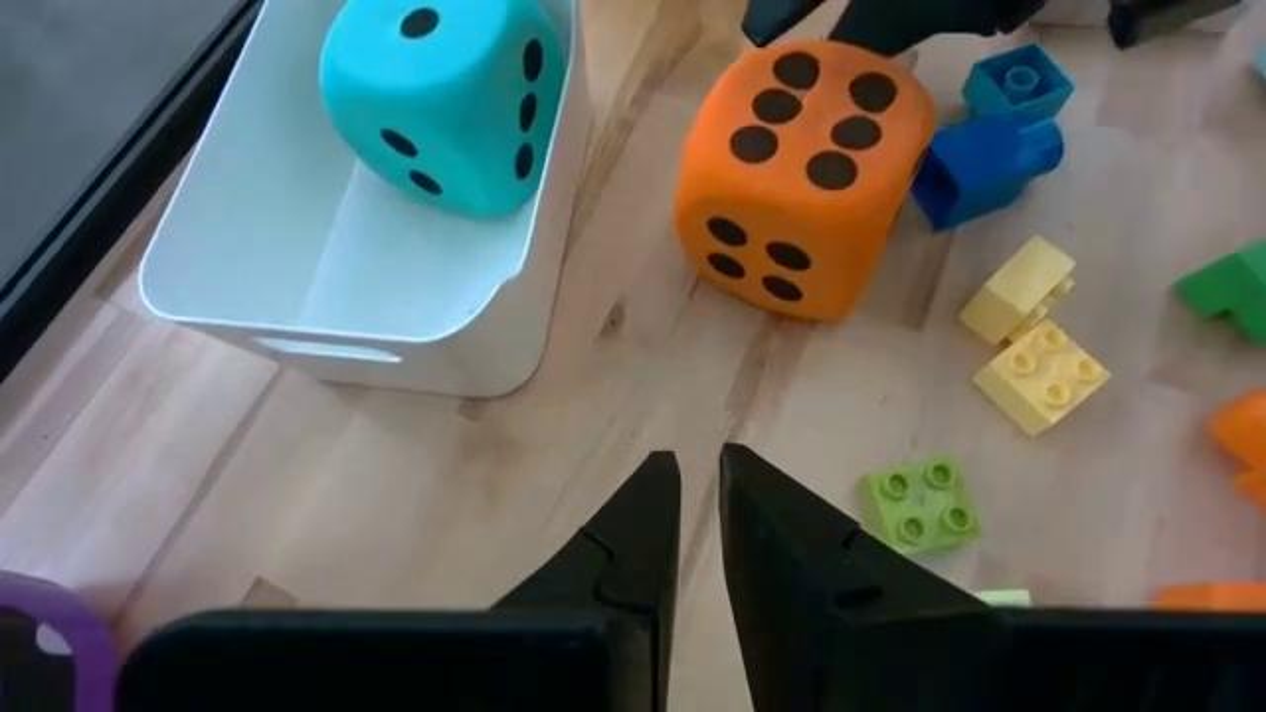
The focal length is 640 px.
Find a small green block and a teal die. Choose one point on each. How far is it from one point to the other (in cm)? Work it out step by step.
Small green block: at (916, 503), depth ≈ 23.0 cm
Teal die: at (442, 68), depth ≈ 24.7 cm
Difference across the image ≈ 24.2 cm
Depth difference = 24.7 - 23.0 = 1.7 cm
Distance = √(difference across the image² + depth difference²) = √(24.2² + 1.7²) = 24.3 cm
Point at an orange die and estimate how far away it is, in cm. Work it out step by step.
Position in the image: (812, 131)
Opposite edges: (741, 296), (848, 46)
Span in pixels = √((848 - 741)² + (296 - 46)²) = 272 px
Physical span ≈ 10.0 cm
Depth = focal length × physical span / span in pixels = 640 × 10.0 / 272 = 23.5 cm
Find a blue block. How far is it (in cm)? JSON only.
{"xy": [1017, 86], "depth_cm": 28.9}
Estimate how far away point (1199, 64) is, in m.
0.308
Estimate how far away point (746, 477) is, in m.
0.093
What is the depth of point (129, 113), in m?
0.401
